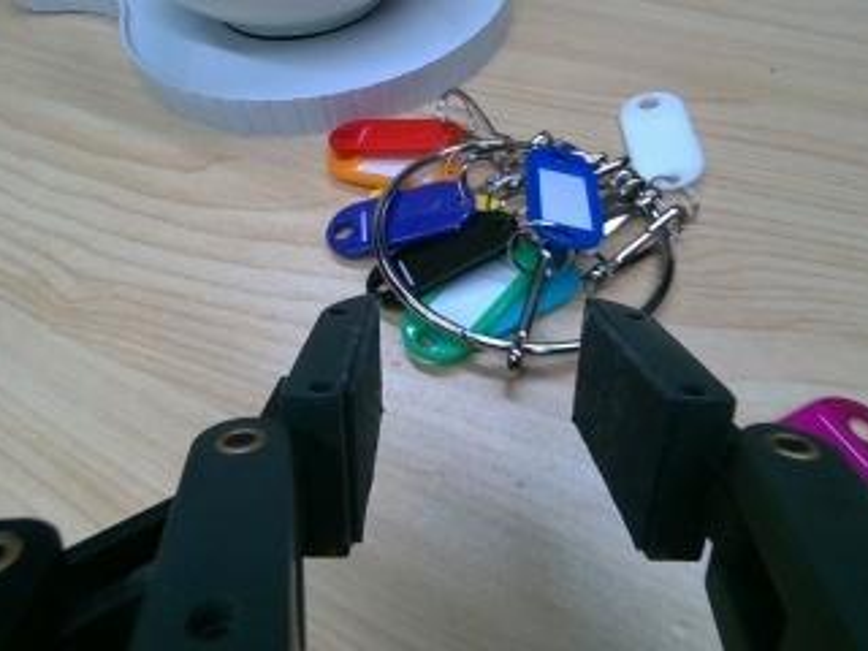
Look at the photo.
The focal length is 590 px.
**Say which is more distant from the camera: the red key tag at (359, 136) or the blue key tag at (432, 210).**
the red key tag

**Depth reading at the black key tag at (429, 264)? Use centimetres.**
17.2 cm

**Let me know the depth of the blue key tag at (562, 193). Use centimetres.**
16.8 cm

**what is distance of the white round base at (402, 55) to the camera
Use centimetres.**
21.9 cm

